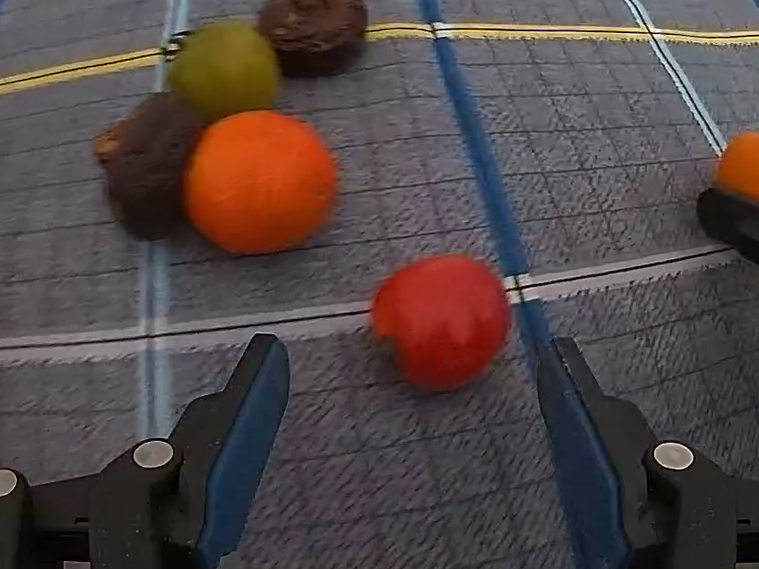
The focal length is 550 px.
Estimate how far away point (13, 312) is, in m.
0.13
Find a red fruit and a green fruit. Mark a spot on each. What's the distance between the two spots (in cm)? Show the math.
Red fruit: pixel (442, 321), depth ~ 11.9 cm
Green fruit: pixel (225, 70), depth ~ 14.9 cm
Offset across the image ~ 8.8 cm
Depth offset = 14.9 - 11.9 = 3.0 cm
Distance = sqrt(offset across the image**2 + depth offset**2) = sqrt(8.8**2 + 3.0**2) = 9.3 cm
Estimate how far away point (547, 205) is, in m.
0.17
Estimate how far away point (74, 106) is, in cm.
17.3
